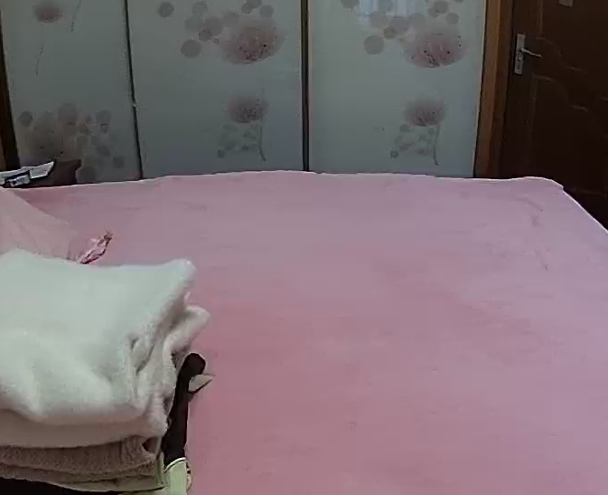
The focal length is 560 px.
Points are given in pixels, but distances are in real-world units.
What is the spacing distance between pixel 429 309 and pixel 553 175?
2.255 m

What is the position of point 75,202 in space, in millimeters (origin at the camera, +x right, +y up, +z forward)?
(-728, 179, 1710)

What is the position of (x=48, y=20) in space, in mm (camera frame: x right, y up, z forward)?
(-1129, 1119, 2237)

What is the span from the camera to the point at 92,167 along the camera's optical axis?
2.471 m

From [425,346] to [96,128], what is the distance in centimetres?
201.2

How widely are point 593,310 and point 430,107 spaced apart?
1442 mm

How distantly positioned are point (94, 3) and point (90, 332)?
2129mm

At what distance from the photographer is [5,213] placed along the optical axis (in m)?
1.127

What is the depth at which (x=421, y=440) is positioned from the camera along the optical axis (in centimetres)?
69.3

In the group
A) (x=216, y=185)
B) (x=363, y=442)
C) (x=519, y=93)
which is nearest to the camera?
(x=363, y=442)

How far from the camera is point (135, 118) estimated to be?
2.374 meters

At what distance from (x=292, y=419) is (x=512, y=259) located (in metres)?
0.735

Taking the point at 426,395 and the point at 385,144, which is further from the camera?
the point at 385,144

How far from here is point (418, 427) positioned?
0.716 metres

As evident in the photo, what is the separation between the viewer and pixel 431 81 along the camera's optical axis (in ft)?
7.264

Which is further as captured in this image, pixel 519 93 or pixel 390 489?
pixel 519 93

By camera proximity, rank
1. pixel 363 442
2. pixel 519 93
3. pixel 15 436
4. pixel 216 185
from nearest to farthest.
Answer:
pixel 15 436 < pixel 363 442 < pixel 216 185 < pixel 519 93

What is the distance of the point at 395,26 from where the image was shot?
2.153m

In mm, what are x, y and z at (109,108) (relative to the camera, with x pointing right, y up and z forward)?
(-847, 665, 2362)

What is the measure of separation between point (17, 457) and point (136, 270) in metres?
0.289

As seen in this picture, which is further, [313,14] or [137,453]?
[313,14]

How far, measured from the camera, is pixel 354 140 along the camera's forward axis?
7.639 feet

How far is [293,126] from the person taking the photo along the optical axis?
91.68 inches
